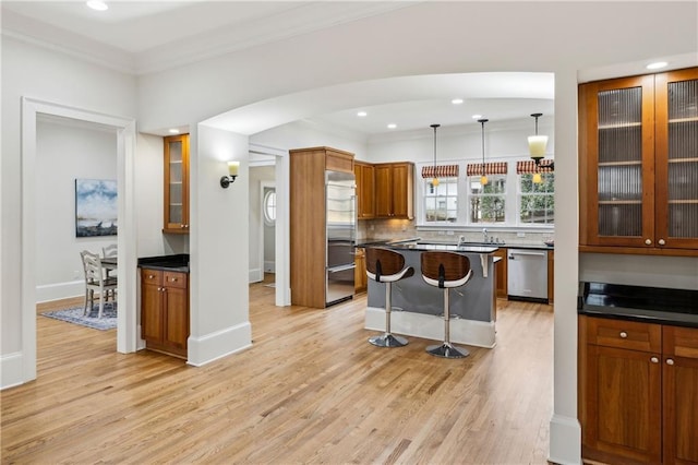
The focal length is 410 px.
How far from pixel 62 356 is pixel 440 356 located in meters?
3.92

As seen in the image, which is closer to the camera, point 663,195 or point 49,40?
point 663,195

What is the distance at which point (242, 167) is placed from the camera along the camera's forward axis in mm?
4527

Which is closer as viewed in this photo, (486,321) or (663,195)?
(663,195)

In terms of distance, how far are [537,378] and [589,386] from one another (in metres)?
1.37

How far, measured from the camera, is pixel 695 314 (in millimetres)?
2309

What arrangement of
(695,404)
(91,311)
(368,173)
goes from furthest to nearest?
1. (368,173)
2. (91,311)
3. (695,404)

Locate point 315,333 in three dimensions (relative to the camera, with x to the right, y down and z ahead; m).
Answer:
(-0.41, 1.25, 5.10)

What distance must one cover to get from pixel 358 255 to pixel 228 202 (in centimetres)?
356

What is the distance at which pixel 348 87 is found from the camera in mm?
3410

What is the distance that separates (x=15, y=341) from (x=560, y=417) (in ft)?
14.0

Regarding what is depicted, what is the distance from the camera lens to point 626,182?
8.31 ft

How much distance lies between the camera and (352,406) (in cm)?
318

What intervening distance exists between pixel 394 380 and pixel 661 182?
2.49 m

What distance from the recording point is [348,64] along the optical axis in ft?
10.8

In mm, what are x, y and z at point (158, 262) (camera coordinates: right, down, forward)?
(-2164, 341, 4699)

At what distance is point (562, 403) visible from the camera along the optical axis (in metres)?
2.50

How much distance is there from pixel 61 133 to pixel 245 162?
466 cm

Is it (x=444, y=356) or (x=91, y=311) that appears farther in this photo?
(x=91, y=311)

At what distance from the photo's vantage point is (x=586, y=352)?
8.02ft

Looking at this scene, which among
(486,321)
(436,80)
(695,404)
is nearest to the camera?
(695,404)

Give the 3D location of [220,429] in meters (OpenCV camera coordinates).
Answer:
(-0.88, 1.35, 2.83)

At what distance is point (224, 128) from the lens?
4324 millimetres
